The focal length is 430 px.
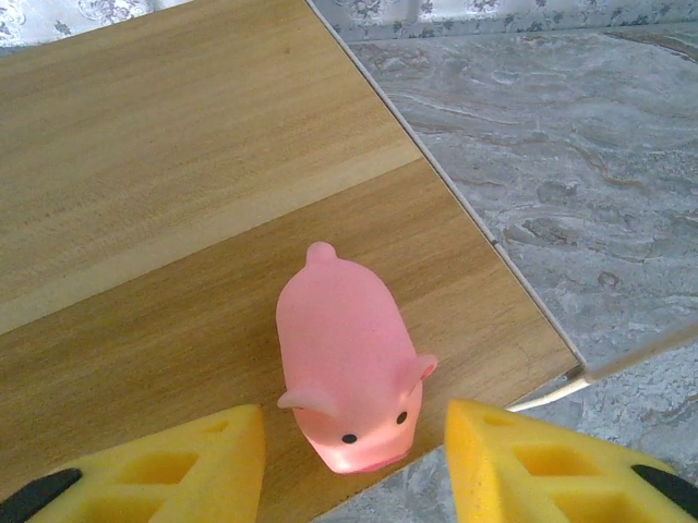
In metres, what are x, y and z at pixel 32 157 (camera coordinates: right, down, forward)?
(-0.107, -0.035, 0.142)

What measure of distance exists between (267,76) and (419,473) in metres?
0.222

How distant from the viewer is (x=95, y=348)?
113 mm

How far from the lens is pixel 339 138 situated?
0.146 metres

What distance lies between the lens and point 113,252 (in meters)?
0.126

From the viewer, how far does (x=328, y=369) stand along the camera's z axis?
0.079 metres

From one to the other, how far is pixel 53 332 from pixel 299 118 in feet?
0.330

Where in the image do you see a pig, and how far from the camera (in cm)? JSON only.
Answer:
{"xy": [349, 365], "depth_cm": 7.9}

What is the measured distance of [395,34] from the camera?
0.436 meters

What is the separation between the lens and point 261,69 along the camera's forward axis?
0.529ft

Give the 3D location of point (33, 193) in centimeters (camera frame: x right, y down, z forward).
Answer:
(-10.2, -2.2, 13.6)

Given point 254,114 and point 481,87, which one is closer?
point 254,114

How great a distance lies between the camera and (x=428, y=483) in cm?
24.2

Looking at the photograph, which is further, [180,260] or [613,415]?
[613,415]

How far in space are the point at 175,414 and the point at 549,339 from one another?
0.099 meters

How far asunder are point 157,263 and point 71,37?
11.6 centimetres

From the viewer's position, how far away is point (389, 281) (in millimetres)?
121
